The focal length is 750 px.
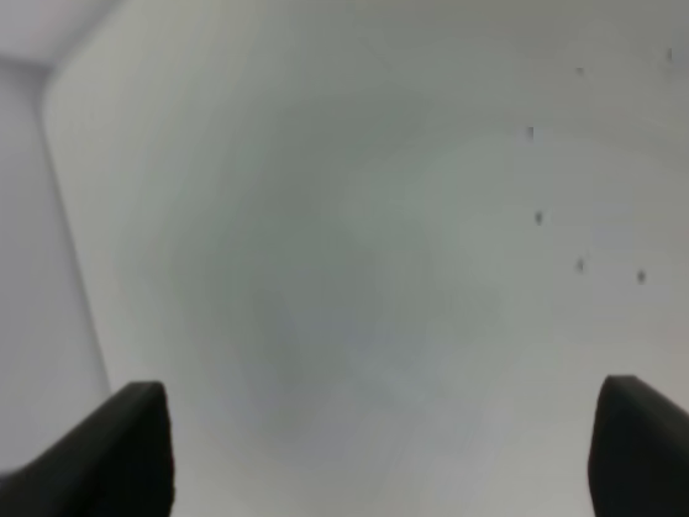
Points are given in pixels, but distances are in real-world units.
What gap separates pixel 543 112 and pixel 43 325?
414 millimetres

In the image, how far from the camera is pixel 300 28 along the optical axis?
0.418 metres

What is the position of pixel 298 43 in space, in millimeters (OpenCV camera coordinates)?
(-26, -120, 419)

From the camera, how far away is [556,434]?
0.316m

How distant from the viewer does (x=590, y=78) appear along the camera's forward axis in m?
0.305

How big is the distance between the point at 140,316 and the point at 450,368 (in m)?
0.253

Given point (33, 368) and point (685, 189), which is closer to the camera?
point (685, 189)

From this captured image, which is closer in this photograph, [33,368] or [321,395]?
[321,395]

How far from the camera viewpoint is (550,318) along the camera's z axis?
31.7 centimetres

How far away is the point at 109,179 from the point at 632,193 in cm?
38.0

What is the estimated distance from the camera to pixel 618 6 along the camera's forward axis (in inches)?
11.72

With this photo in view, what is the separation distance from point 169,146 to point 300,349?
0.574 ft

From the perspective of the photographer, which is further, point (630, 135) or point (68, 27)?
point (68, 27)

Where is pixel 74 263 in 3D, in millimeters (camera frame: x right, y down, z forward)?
(-209, 4, 589)

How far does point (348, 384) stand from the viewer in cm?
39.3

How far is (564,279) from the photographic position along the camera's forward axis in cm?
31.3

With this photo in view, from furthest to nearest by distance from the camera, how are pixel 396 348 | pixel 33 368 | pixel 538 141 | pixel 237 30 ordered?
pixel 33 368, pixel 237 30, pixel 396 348, pixel 538 141

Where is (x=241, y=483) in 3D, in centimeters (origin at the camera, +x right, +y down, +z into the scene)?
(-6.1, 13.2, 44.8)

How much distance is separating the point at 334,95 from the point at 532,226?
0.138m

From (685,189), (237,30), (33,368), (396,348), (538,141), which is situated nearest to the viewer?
(685,189)

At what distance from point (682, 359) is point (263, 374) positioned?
0.763 ft

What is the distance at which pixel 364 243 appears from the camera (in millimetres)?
385

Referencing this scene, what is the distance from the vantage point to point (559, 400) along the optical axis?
31.5cm
